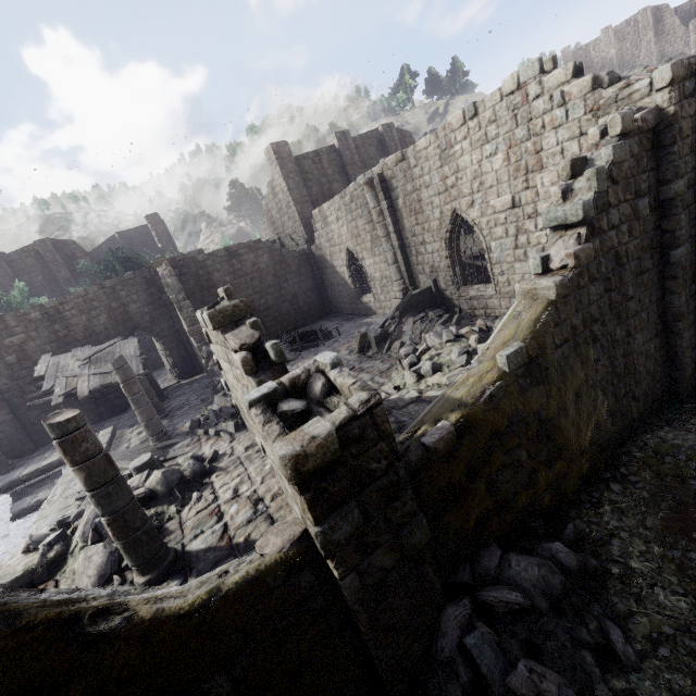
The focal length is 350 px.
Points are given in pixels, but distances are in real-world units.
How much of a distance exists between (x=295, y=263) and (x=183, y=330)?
8519 millimetres

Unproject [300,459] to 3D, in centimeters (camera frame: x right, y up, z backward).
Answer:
(-51, -120, -373)

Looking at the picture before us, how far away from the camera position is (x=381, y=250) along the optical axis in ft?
57.7

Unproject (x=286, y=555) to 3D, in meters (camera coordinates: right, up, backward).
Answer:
(-0.76, -2.56, -4.29)

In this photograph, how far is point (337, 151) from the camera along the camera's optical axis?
2517 cm

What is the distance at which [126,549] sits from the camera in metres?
5.93

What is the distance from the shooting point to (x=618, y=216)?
709 cm

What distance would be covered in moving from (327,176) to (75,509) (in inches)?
928

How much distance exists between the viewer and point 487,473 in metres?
5.76

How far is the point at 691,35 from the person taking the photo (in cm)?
4731

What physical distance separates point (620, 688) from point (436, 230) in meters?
13.1

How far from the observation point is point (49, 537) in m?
7.95

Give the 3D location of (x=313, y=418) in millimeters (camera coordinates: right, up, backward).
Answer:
(-444, -909, -4508)

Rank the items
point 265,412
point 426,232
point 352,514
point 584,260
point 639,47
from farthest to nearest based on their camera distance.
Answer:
point 639,47 → point 426,232 → point 584,260 → point 265,412 → point 352,514

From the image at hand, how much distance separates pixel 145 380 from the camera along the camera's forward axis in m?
15.0

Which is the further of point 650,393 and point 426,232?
point 426,232

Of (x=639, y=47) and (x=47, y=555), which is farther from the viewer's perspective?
(x=639, y=47)

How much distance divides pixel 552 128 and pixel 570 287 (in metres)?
5.35

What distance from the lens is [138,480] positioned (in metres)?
8.76

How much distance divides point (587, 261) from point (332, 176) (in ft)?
72.4

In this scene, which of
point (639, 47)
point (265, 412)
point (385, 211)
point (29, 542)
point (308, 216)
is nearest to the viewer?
point (265, 412)

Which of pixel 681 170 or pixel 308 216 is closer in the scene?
pixel 681 170

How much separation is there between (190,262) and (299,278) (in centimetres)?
700
